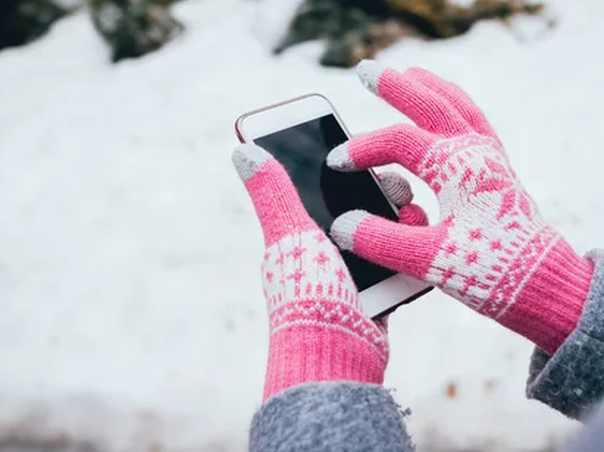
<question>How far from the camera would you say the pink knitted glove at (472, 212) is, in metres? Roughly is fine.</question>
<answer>0.49 metres</answer>
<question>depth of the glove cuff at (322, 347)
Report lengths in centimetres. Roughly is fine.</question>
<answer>45 centimetres</answer>
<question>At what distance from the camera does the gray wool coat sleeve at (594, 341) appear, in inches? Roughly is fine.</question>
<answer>18 inches</answer>
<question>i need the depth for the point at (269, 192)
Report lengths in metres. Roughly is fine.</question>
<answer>0.51 metres</answer>
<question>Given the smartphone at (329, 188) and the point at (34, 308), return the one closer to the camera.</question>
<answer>the smartphone at (329, 188)</answer>
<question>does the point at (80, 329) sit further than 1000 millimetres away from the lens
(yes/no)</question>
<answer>no</answer>
